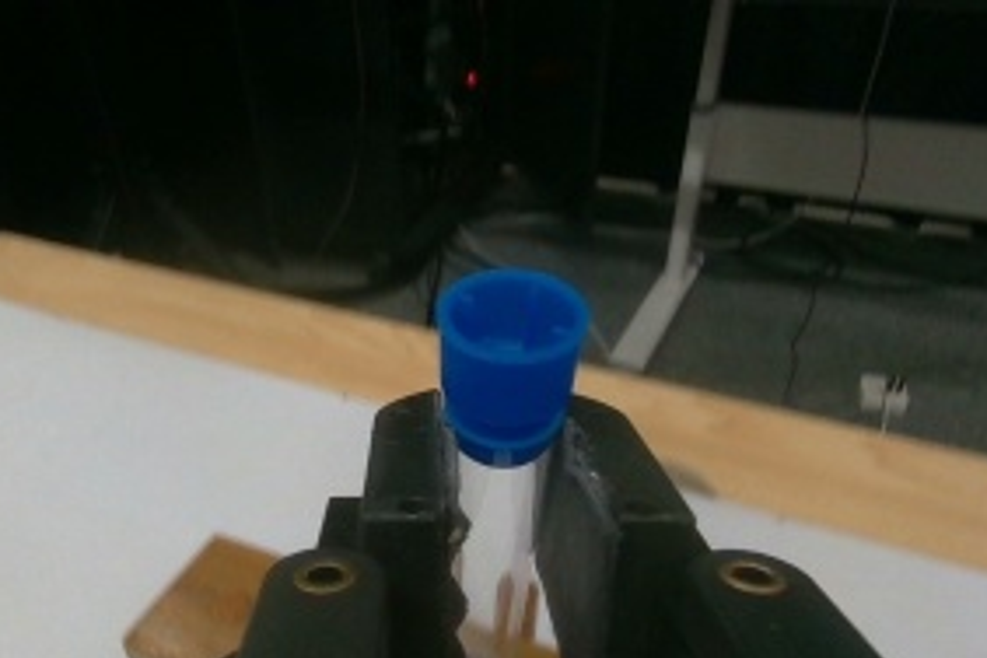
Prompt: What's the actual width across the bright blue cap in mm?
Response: roughly 13 mm

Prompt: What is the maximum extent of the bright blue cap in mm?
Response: roughly 20 mm

